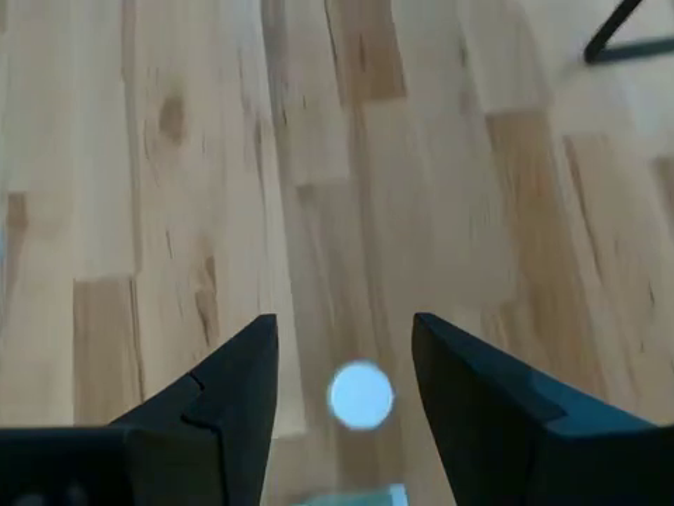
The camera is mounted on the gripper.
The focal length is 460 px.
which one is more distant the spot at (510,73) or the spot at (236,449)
the spot at (510,73)

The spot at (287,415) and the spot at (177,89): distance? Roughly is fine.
0.22 m

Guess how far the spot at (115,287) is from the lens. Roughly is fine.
0.26 m

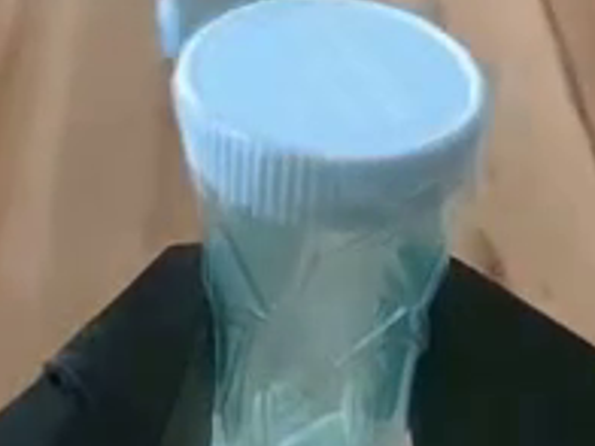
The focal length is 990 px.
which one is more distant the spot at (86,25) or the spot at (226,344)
the spot at (86,25)

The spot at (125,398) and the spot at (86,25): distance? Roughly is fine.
0.33 m

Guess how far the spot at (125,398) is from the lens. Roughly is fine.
0.07 m

